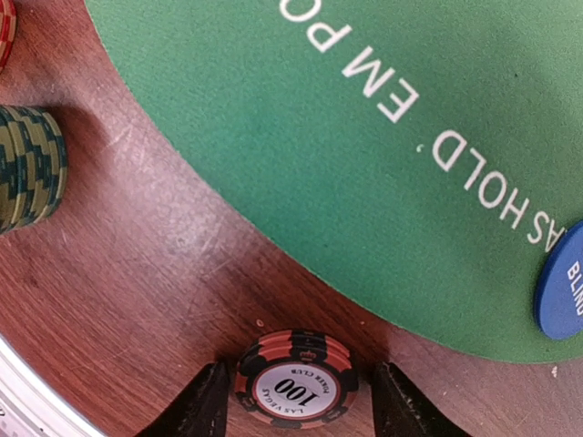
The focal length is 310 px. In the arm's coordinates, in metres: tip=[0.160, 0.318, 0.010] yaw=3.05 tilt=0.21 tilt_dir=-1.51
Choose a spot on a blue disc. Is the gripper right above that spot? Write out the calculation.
Blue disc: pixel (559, 289)
Where the gripper would land: (301, 381)
Error right in the picture ≈ 0.091 m
Error up in the picture ≈ 0.030 m
Picture right, in the arm's axes = (cos(yaw), sin(yaw)) = (cos(3.05), sin(3.05)) = (-0.996, 0.091)
Picture up, in the arm's axes = (-sin(yaw), cos(yaw)) = (-0.091, -0.996)
Move = error right × picture right + error up × picture up = 0.091 × (-0.996, 0.091) + 0.030 × (-0.091, -0.996) = (-0.093, -0.022) m
Goal = tip + move = (0.160, 0.318) + (-0.093, -0.022) = (0.067, 0.296) m
Distance to move = √((-0.093)² + (-0.022)²) = 0.096 m
Lined up (within 0.02 m)? 0.096 ≥ 0.02, so no
